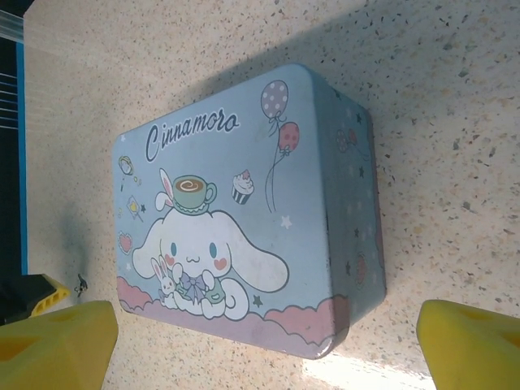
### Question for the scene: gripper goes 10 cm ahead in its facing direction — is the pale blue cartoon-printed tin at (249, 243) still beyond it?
nope

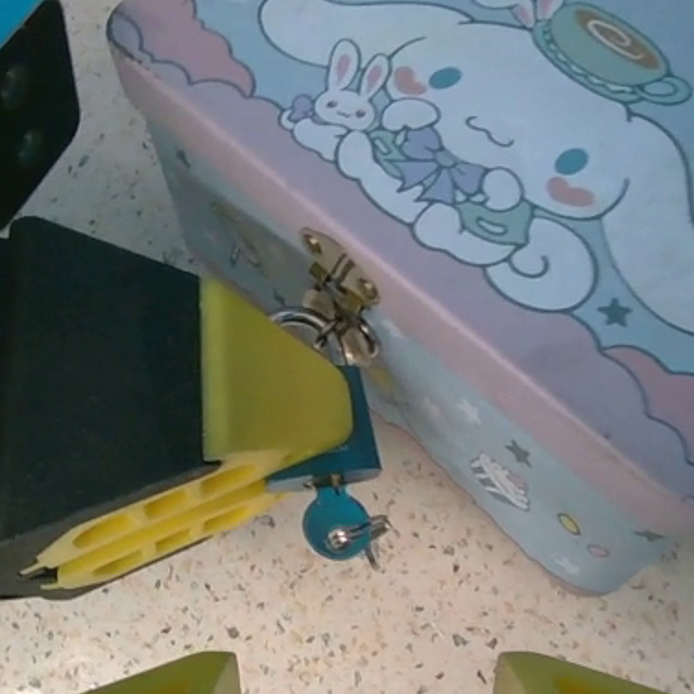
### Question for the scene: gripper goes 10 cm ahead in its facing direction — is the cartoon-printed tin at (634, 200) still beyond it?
nope

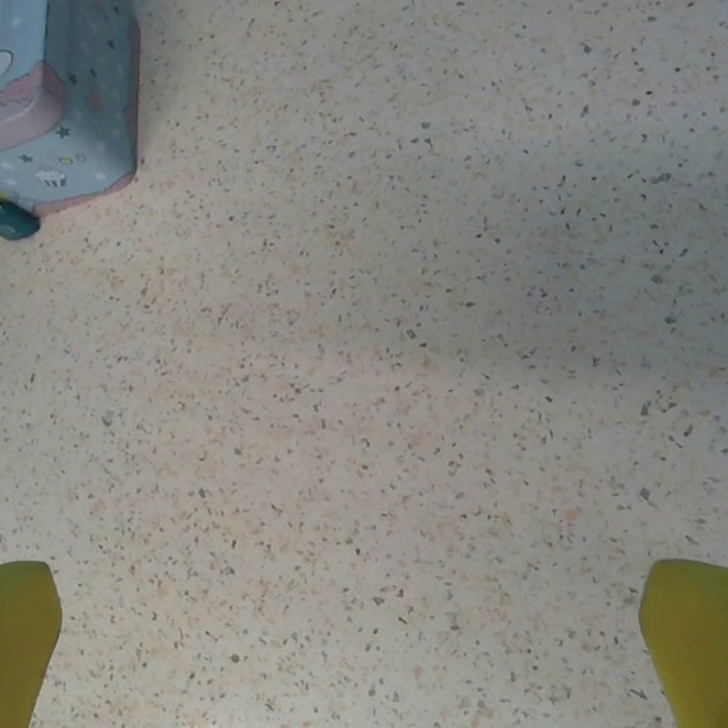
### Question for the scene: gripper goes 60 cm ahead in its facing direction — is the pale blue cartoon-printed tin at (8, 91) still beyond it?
nope

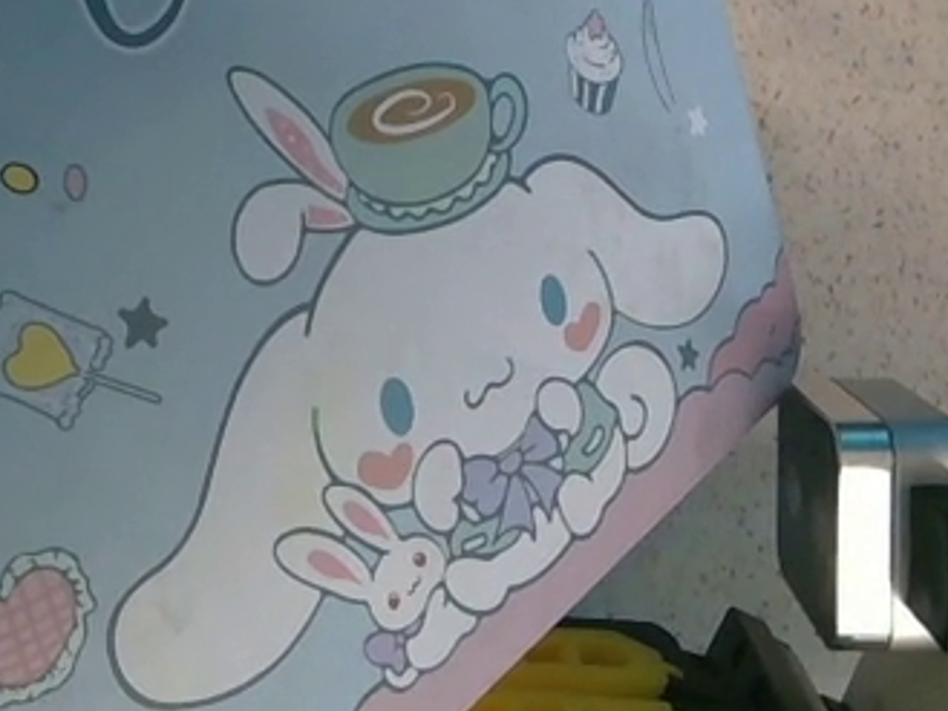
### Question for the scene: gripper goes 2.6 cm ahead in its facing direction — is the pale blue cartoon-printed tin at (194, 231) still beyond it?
yep

